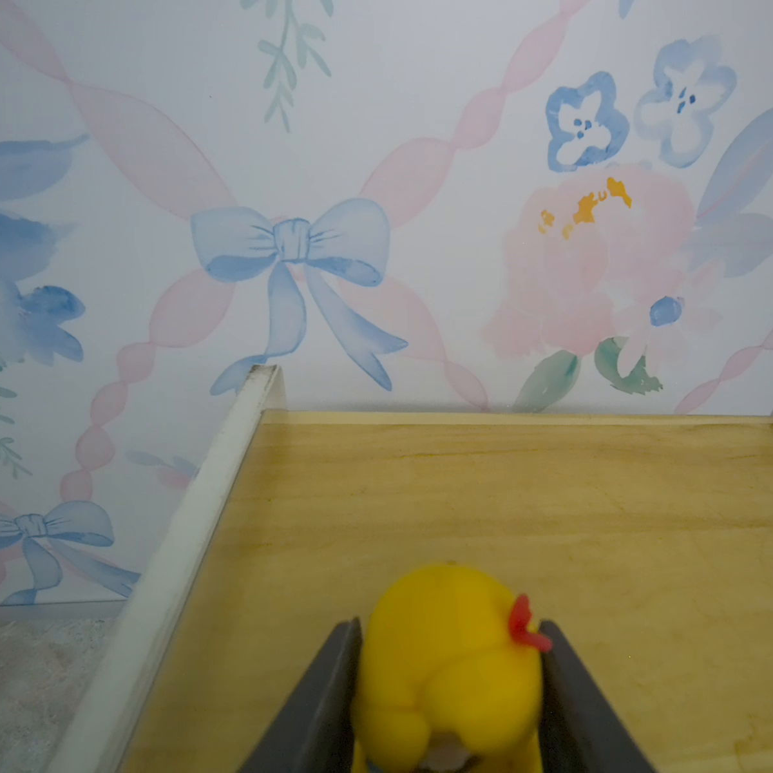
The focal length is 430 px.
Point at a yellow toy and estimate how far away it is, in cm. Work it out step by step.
Location: (449, 674)
Opposite edges: (359, 668), (541, 668)
Apparent size = 541 - 359 = 182 px
Real size ≈ 3.3 cm
Distance from the camera = focal length · real size / apparent size = 430 · 3.3 / 182 = 7.8 cm
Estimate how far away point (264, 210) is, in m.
0.310
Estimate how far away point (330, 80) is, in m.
0.279
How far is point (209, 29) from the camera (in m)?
0.258
